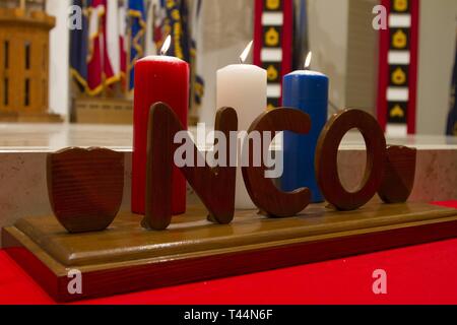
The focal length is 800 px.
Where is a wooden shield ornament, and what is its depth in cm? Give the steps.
Pixel: (85, 187)
Edge pixels: (84, 232), (86, 149)
Apparent span = √((86 − 84)² + (232 − 149)²) = 83 px
True span ≈ 10.6 cm
Distance from the camera = focal length × true span / apparent span = 800 × 10.6 / 83 = 102.2 cm
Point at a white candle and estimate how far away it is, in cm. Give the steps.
Pixel: (247, 107)
Edge pixels: (243, 208), (251, 42)
Apparent span = √((251 − 243)² + (208 − 42)²) = 166 px
True span ≈ 25.5 cm
Distance from the camera = focal length × true span / apparent span = 800 × 25.5 / 166 = 122.9 cm
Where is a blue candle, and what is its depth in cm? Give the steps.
Pixel: (304, 145)
Edge pixels: (307, 60), (312, 201)
Apparent span = √((312 − 307)² + (201 − 60)²) = 141 px
True span ≈ 22.7 cm
Distance from the camera = focal length × true span / apparent span = 800 × 22.7 / 141 = 128.8 cm
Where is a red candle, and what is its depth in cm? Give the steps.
Pixel: (146, 94)
Edge pixels: (144, 212), (160, 56)
Apparent span = √((160 − 144)² + (212 − 56)²) = 157 px
True span ≈ 22.8 cm
Distance from the camera = focal length × true span / apparent span = 800 × 22.8 / 157 = 116.2 cm
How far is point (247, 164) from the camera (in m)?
1.116
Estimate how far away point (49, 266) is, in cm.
95.2
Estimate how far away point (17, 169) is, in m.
1.209
